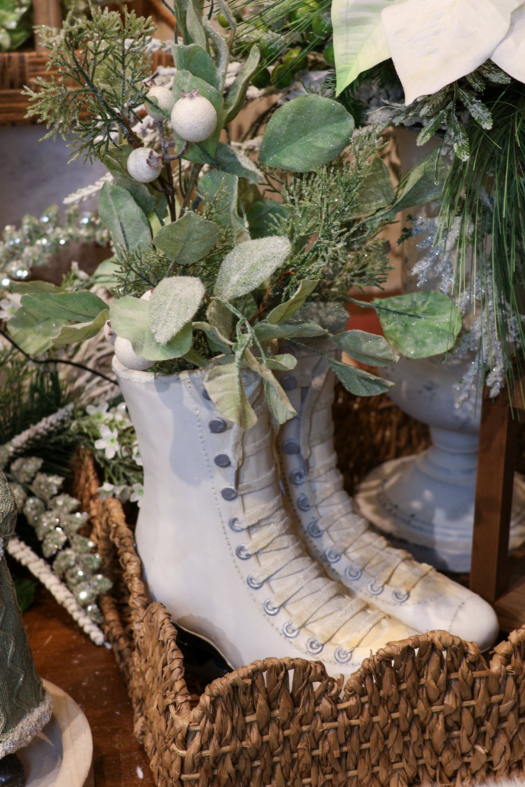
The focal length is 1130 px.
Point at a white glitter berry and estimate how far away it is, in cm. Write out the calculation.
Position in the image: (193, 117)
Edge pixels: (188, 93), (199, 141)
Apparent size = sqrt((199 - 188)^2 + (141 - 93)^2) = 49 px
True size: about 2.7 cm
Distance from the camera = focal length * true size / apparent size = 1130 * 2.7 / 49 = 62.3 cm
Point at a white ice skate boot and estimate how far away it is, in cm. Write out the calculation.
Position in the image: (234, 533)
Edge pixels: (116, 359), (331, 673)
Apparent size = sqrt((331 - 116)^2 + (673 - 359)^2) = 381 px
True size: about 23.8 cm
Distance from the camera = focal length * true size / apparent size = 1130 * 23.8 / 381 = 70.6 cm
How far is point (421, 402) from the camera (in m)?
0.868
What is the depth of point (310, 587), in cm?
71.7
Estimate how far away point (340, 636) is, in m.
0.699
